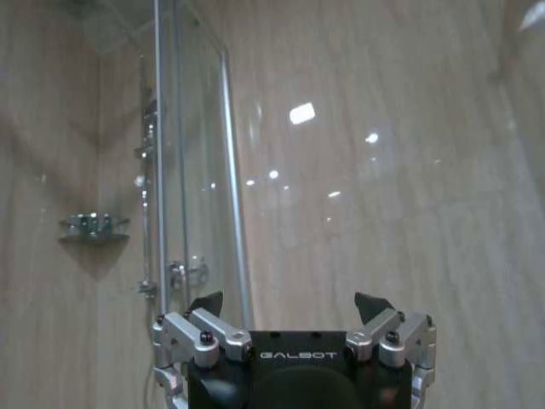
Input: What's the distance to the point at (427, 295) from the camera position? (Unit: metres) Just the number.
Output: 0.929
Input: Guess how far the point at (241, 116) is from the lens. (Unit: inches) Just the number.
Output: 50.8
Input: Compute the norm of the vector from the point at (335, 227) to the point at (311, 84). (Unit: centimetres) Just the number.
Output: 47.9
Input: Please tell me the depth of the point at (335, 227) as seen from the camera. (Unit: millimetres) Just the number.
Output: 1072
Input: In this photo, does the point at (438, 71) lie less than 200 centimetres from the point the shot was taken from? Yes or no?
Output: Yes.
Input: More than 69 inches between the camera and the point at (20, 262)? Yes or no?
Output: No.
